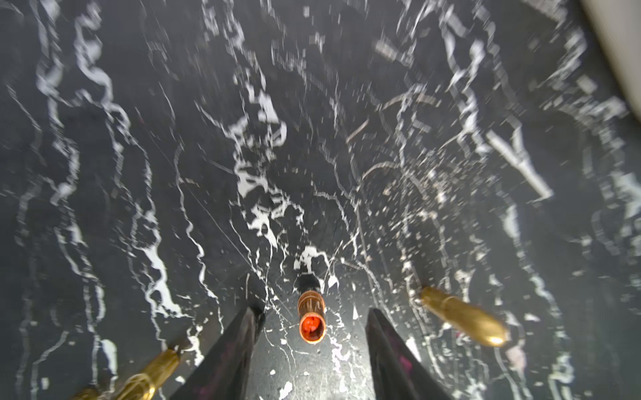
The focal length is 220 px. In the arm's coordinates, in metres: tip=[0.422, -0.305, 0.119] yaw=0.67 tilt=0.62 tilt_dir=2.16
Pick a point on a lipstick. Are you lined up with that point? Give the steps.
Lipstick: pixel (311, 320)
Where the gripper would land, going straight down: (307, 275)
Gap right in the image ~ 0.002 m
Gap up in the image ~ -0.014 m
Image right, in the arm's axes = (cos(yaw), sin(yaw)) = (cos(0.67), sin(0.67)) = (0.784, 0.621)
Image up, in the arm's axes = (-sin(yaw), cos(yaw)) = (-0.621, 0.784)
Move = gap right * image right + gap up * image up = 0.002 * (0.784, 0.621) + (-0.014) * (-0.621, 0.784) = (0.010, -0.010) m
Target = tip + move = (0.422, -0.305) + (0.010, -0.010) = (0.432, -0.315) m
Distance to move = sqrt(0.010**2 + (-0.010)**2) = 0.014 m
Lined up (within 0.02 m)? 0.014 < 0.02, so yes
